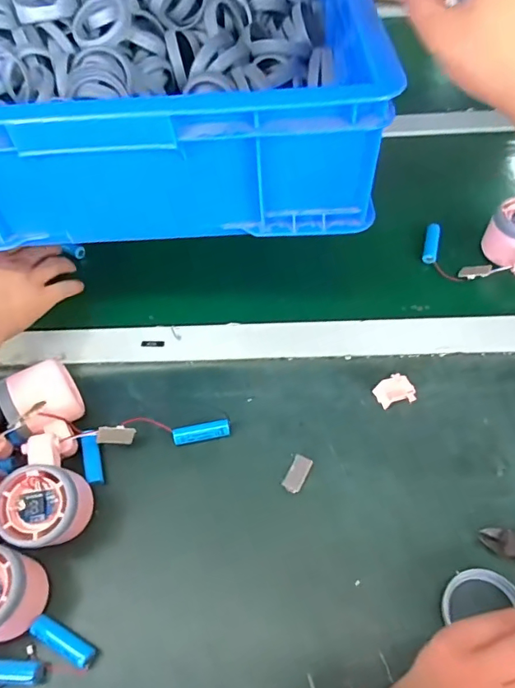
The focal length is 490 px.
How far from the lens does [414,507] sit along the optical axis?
0.388 meters

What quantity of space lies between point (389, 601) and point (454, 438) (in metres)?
0.149

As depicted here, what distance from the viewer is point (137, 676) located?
1.096 ft

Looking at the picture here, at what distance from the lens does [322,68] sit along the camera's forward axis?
49.2 cm

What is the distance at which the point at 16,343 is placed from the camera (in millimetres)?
497

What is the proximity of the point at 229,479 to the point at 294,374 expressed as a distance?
0.384 ft

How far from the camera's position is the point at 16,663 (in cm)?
33.2

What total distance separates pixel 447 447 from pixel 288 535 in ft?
0.521

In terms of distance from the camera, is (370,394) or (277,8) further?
(277,8)

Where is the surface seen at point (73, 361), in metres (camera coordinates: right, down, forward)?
(-0.182, 0.020, 0.486)

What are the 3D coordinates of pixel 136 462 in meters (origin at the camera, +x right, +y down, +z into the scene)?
(-0.104, 0.103, 0.417)

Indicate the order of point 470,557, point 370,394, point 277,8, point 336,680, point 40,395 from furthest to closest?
point 277,8, point 370,394, point 40,395, point 470,557, point 336,680

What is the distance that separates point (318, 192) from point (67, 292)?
0.262m

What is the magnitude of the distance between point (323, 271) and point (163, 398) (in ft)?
0.757

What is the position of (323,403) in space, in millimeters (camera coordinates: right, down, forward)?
(61, 56, 442)

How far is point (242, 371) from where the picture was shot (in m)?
0.460

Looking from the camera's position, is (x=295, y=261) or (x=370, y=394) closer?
(x=370, y=394)

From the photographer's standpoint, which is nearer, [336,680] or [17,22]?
[336,680]

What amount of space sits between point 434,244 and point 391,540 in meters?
0.320

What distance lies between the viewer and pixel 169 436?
1.387 ft

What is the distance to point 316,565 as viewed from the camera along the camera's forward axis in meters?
0.363

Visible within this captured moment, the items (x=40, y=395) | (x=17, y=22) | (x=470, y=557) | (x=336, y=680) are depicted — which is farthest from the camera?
(x=17, y=22)

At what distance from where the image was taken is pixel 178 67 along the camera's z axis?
20.17 inches
